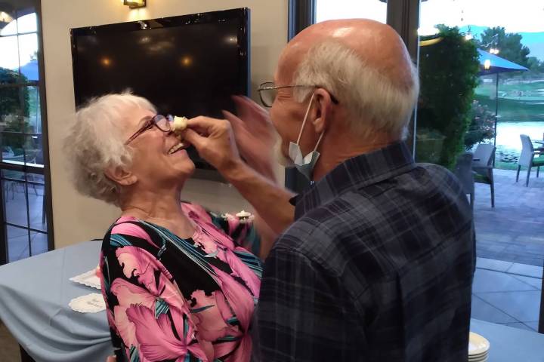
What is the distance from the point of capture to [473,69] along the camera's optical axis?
228 cm

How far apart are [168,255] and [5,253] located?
400 cm

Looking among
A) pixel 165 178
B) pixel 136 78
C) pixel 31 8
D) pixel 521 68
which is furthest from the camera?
pixel 31 8

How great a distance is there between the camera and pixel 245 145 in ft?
5.24

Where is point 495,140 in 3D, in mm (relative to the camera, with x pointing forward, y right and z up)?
(2285, 1079, 195)

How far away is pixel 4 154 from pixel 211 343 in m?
3.89

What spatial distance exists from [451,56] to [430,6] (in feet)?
0.88

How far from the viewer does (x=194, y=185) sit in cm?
311

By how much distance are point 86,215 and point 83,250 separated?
3.25 feet

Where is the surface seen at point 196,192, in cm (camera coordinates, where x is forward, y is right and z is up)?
(310, -50, -8)

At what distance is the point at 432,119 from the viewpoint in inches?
94.5

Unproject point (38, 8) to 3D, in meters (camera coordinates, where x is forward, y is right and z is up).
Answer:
(3.72, -1.83, 1.36)

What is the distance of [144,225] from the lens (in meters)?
1.16

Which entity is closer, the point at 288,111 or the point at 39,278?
the point at 288,111

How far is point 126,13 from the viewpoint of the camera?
323cm

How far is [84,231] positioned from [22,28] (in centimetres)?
179

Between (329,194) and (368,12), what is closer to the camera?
(329,194)

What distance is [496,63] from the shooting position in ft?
7.30

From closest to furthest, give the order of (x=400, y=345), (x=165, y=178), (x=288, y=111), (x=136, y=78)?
(x=400, y=345)
(x=288, y=111)
(x=165, y=178)
(x=136, y=78)

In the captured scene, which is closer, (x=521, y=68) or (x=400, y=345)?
(x=400, y=345)

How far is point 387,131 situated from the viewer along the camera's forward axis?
0.81 metres

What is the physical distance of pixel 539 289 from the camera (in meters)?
2.24

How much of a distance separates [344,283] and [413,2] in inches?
79.6
